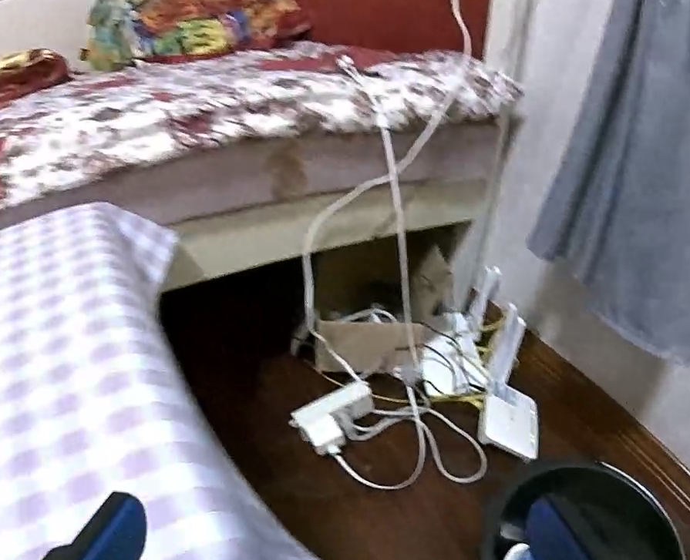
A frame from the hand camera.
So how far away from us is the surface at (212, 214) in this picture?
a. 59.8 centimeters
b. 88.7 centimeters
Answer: a.
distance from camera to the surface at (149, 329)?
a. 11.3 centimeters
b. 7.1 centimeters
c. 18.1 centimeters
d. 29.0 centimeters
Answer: d.
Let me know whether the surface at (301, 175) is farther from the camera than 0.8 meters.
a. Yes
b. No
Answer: b.
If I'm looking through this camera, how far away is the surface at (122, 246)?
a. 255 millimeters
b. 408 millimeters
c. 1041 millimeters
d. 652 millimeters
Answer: b.
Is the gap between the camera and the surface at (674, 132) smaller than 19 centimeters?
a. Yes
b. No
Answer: b.
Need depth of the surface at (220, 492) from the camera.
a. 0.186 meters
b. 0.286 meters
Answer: a.
